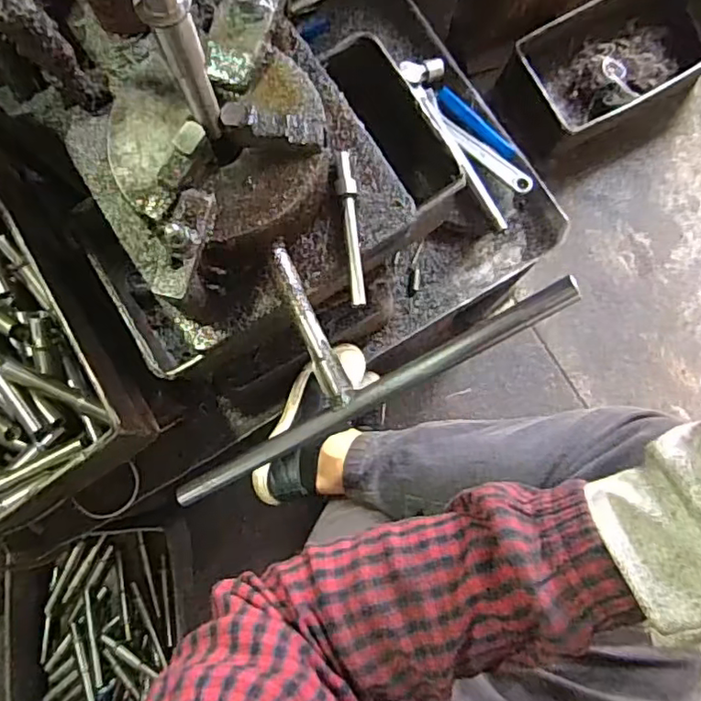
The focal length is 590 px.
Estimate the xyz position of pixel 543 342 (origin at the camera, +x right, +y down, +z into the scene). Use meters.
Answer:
(0.468, -0.016, 1.443)

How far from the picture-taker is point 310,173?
53.0 centimetres

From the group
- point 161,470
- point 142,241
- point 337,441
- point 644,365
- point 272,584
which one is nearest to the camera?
point 272,584

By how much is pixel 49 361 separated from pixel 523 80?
128.2 centimetres

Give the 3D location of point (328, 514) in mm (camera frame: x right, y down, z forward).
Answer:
(-27, 210, 746)

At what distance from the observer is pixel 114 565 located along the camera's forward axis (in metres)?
1.309

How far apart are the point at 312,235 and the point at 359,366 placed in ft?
1.160

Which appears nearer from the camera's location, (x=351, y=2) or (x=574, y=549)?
(x=574, y=549)

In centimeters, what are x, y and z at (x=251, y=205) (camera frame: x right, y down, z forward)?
(-8.7, -12.6, 52.1)

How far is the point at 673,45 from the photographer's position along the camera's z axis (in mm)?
1545

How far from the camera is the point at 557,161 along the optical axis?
1.471m

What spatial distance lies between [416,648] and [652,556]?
123 mm

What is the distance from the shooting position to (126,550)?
1.306 m

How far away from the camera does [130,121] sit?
1.746 feet

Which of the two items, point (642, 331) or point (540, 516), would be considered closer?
point (540, 516)

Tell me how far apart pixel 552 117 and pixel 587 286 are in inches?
16.47

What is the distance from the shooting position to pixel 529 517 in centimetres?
29.6

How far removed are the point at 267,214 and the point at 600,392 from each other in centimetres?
117.5

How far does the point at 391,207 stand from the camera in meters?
0.605

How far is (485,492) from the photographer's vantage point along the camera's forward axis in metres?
0.311

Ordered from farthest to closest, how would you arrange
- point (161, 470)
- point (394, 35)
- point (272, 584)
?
1. point (394, 35)
2. point (161, 470)
3. point (272, 584)

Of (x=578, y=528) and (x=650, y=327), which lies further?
(x=650, y=327)

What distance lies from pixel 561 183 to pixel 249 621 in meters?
1.437
